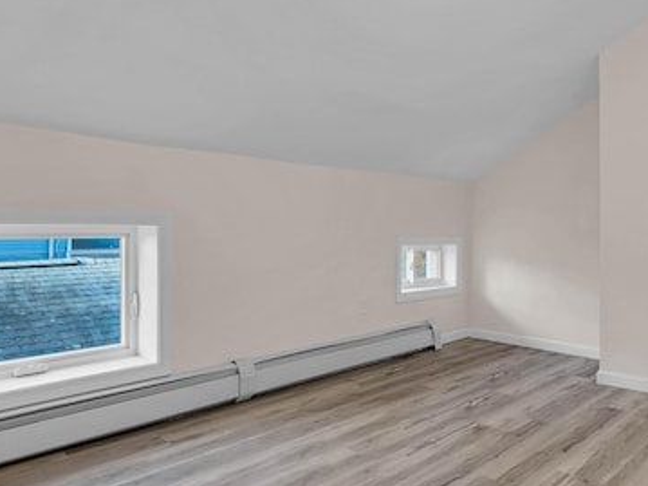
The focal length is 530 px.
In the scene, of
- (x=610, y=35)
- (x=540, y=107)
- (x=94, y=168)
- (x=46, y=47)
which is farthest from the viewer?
(x=540, y=107)

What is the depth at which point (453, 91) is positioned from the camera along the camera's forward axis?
3024 mm

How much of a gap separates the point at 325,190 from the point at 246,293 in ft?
2.79

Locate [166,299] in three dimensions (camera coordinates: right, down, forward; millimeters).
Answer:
(-743, 263, 2562)

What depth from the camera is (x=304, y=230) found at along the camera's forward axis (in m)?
3.21

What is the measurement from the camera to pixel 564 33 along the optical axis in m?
2.85

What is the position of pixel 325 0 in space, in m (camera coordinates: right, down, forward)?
(0.01, -0.96, 2.07)

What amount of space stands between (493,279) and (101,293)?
9.87 feet

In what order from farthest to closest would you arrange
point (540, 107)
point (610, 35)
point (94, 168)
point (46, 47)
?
point (540, 107)
point (610, 35)
point (94, 168)
point (46, 47)

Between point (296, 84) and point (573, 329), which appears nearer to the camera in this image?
point (296, 84)

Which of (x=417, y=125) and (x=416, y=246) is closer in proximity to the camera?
(x=417, y=125)

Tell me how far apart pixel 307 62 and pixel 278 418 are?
167 cm

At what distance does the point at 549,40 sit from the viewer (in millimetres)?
2873

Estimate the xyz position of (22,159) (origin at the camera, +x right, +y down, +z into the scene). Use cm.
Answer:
(-118, -33, 212)

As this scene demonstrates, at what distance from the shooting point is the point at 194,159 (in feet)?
8.72

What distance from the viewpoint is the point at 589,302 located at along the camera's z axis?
3782 millimetres

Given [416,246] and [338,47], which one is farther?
[416,246]

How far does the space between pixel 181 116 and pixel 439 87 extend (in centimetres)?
143

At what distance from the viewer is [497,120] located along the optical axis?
3547 millimetres

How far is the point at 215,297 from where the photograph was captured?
2767 mm

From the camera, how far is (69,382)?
7.42ft

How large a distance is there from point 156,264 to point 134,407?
64 cm

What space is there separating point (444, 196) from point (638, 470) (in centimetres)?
252
